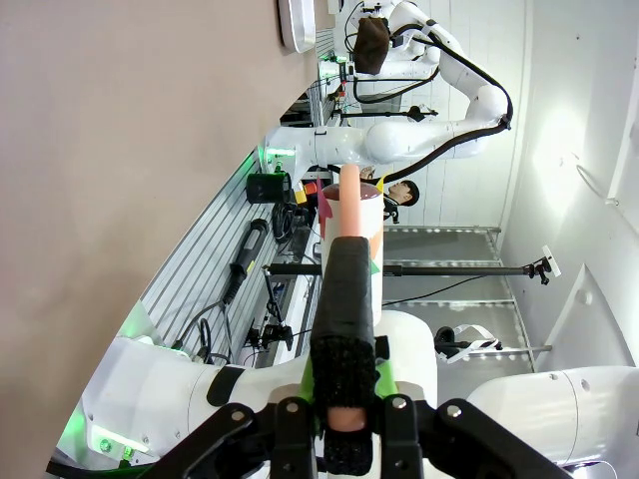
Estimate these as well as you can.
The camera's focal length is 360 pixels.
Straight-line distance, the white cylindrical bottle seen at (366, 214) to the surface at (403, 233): 176.7 inches.
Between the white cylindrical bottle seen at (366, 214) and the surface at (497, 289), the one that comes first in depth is the white cylindrical bottle seen at (366, 214).
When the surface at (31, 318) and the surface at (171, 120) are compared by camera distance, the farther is the surface at (171, 120).
